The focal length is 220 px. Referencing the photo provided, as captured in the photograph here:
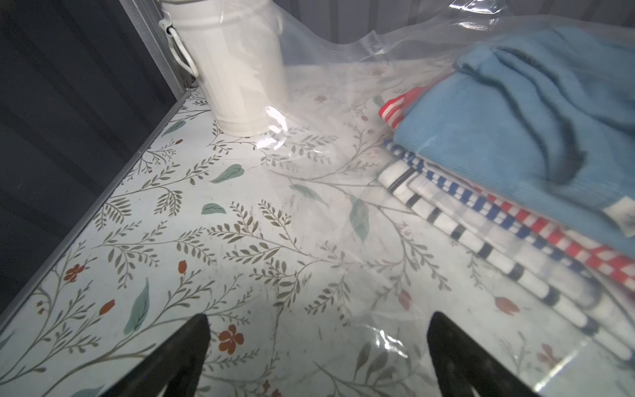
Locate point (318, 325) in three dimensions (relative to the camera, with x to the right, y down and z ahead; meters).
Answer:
(0.001, 0.071, 0.132)

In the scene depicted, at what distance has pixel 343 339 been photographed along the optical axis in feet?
0.414

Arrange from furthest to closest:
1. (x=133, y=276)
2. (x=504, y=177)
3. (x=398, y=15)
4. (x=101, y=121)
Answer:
(x=398, y=15) > (x=101, y=121) > (x=133, y=276) > (x=504, y=177)

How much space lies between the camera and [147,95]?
0.948 ft

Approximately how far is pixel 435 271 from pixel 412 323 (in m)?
0.034

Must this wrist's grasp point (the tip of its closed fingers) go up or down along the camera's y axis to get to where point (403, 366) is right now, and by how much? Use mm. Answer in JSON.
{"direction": "down", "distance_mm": 33}

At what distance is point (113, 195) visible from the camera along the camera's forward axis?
8.32 inches

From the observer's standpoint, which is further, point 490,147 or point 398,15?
point 398,15

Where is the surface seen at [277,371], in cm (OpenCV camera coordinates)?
(-2.2, 8.8, 12.1)

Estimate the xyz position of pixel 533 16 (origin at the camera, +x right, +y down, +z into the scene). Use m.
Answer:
(0.291, -0.229, 0.299)

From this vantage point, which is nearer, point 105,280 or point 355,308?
point 355,308

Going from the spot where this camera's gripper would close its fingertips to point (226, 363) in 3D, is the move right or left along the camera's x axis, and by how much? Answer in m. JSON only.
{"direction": "left", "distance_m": 0.052}

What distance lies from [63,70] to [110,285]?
221 millimetres

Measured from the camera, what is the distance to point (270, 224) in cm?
17.5

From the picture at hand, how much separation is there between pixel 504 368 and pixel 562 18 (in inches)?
17.74

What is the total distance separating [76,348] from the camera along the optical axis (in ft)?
0.449

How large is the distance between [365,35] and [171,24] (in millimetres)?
268

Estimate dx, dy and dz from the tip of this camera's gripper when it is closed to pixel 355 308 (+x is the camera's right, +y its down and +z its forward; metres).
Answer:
(0.023, 0.013, 0.040)

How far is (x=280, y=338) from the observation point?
0.130 m

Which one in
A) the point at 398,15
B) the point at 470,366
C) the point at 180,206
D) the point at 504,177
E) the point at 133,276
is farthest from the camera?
the point at 398,15

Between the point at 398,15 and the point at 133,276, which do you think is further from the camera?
the point at 398,15

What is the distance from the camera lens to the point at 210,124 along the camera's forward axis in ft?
0.853

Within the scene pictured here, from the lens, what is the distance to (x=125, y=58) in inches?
10.57

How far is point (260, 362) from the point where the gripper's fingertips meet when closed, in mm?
56

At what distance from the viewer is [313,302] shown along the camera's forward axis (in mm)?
139
